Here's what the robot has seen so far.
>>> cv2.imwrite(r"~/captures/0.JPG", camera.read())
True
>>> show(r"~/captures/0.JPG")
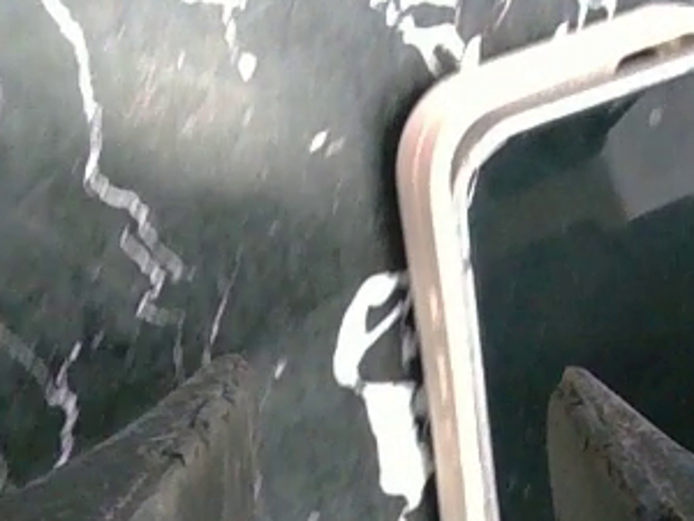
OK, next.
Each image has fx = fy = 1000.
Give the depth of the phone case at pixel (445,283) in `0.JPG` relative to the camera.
16.4 cm
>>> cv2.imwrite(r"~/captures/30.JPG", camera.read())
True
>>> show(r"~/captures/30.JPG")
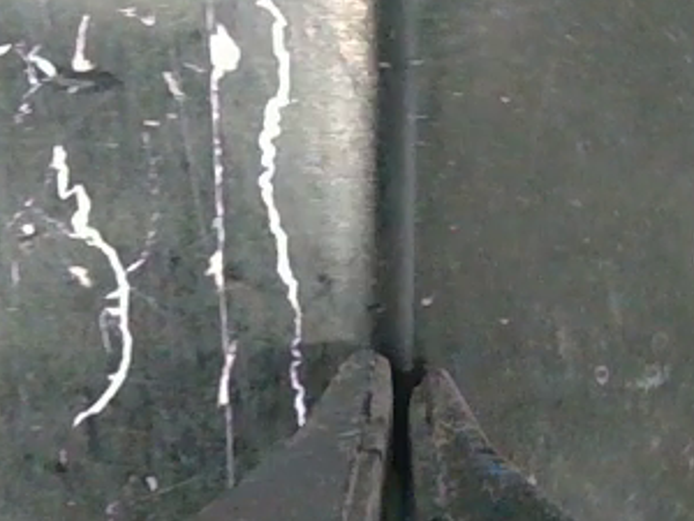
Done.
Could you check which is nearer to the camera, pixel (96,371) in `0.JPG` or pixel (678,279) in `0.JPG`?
pixel (96,371) in `0.JPG`
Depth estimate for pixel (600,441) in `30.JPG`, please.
15.6 cm
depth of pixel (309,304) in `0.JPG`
16.8 cm
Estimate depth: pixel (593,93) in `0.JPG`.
16.9 cm
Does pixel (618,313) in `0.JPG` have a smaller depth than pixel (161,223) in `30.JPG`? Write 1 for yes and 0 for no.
0
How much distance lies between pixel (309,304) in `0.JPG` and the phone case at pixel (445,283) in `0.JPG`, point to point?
2.3 cm
